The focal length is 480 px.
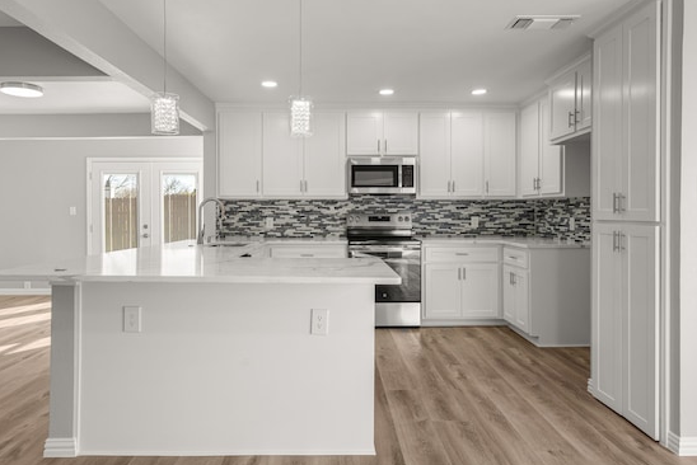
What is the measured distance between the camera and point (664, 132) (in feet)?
7.66

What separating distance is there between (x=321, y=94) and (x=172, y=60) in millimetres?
1508

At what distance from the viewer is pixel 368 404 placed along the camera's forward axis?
89.7 inches

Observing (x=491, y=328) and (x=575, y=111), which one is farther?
(x=491, y=328)

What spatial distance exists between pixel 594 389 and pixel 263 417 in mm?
2063

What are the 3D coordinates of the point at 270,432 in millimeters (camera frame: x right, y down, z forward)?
(-373, 954, 2279)

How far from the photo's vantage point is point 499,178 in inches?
200

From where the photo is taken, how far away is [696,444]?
2.31 meters

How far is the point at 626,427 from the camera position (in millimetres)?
2588

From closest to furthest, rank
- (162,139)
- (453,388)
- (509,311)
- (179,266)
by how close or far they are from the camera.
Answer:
(179,266), (453,388), (509,311), (162,139)

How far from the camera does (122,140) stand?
21.8ft

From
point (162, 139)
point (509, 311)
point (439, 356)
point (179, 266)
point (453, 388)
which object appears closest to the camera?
point (179, 266)

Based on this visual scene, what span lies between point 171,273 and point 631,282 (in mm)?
2338

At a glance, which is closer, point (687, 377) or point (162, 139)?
point (687, 377)

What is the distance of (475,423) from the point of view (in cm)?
261

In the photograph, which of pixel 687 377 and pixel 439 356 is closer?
pixel 687 377

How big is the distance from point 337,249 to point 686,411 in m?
3.10

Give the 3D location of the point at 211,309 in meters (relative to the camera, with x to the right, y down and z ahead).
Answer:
(-0.65, 0.36, 2.25)

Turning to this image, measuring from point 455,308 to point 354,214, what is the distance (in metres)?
1.49

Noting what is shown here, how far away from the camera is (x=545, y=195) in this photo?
4427 millimetres

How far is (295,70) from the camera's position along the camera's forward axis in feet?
12.4

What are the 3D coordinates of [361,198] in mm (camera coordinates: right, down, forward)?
(149, -378, 5318)

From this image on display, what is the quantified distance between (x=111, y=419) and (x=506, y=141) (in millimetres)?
4378
